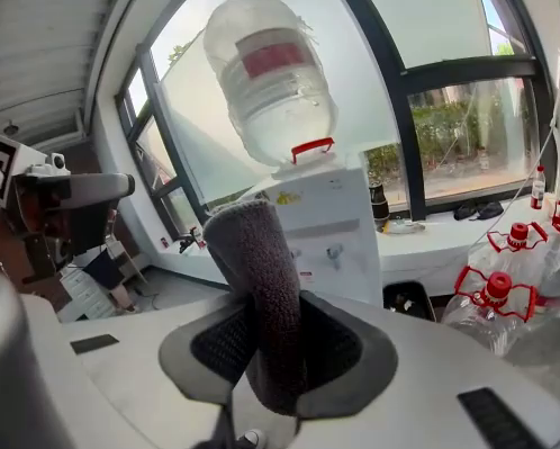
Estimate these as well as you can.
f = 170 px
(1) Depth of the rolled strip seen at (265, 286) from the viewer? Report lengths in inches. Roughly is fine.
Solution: 4 inches
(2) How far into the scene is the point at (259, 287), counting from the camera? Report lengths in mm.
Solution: 92 millimeters
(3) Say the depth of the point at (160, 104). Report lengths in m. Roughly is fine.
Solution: 1.17 meters
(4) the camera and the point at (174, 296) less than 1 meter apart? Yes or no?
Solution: no
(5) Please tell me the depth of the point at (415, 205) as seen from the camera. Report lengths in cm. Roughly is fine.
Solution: 72 centimeters
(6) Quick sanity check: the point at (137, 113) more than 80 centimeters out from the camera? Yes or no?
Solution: yes
